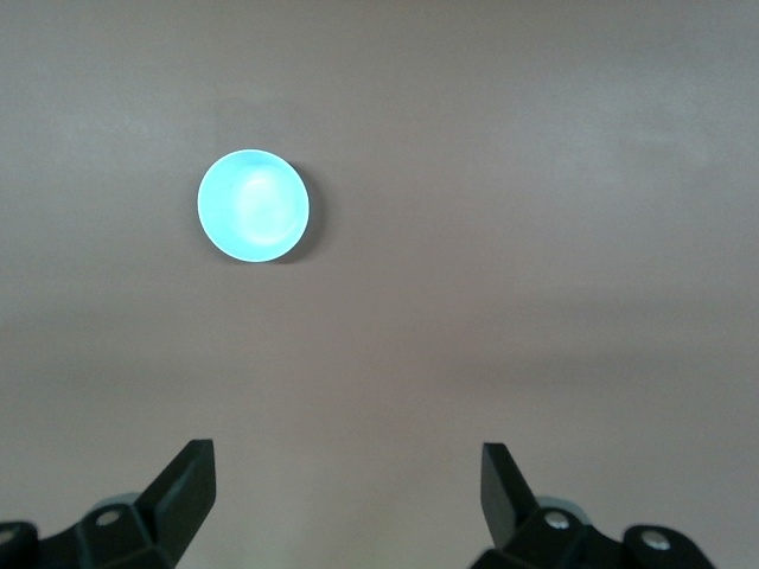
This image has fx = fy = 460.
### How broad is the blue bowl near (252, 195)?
About 0.118m.

